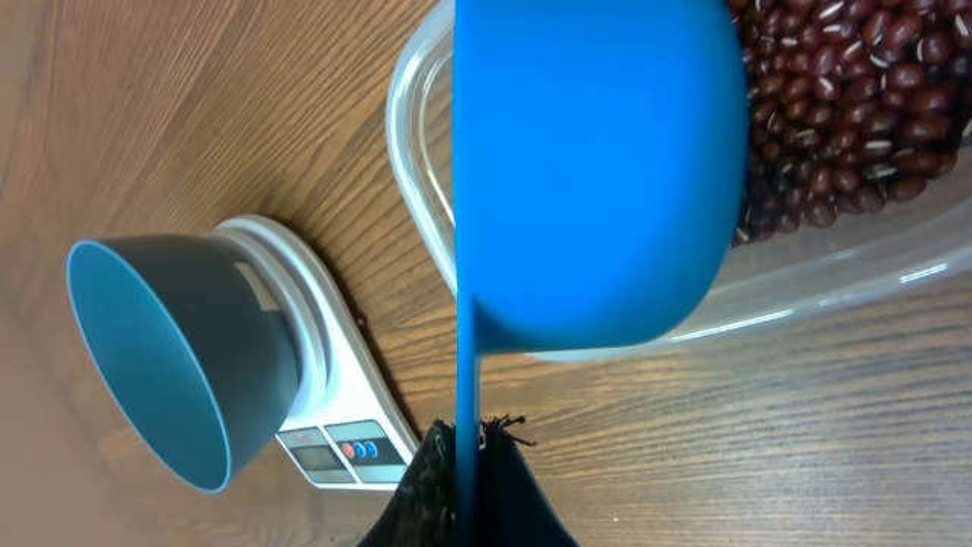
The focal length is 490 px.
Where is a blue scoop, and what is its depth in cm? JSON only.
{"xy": [599, 91], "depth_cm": 8.5}
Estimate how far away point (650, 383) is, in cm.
22.6
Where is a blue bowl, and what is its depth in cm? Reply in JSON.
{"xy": [190, 348], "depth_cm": 23.7}
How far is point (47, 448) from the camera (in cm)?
83.5
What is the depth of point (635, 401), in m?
0.234
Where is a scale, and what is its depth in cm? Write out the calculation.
Position in the image: (345, 438)
Edges: (232, 219), (373, 490)
Apparent size = √((373 − 232)² + (490 − 219)²) = 305 px
Actual size ≈ 21.8 cm
Depth = focal length × actual size ÷ apparent size = 490 × 21.8 ÷ 305 = 35.0 cm
